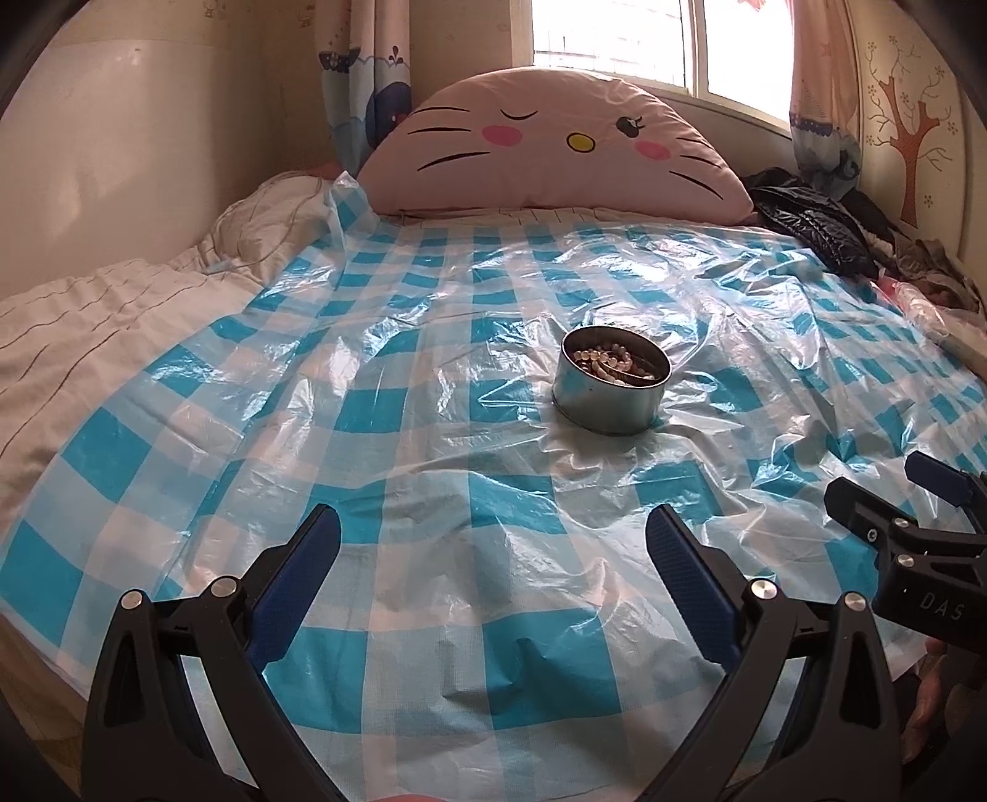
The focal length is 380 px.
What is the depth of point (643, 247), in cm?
69.7
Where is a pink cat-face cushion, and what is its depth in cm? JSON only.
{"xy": [549, 148], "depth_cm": 78.2}
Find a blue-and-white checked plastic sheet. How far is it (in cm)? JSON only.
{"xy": [395, 469], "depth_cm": 25.9}
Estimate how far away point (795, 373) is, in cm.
29.4
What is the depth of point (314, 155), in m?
0.952
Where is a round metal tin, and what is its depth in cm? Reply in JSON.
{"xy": [612, 389], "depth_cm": 27.4}
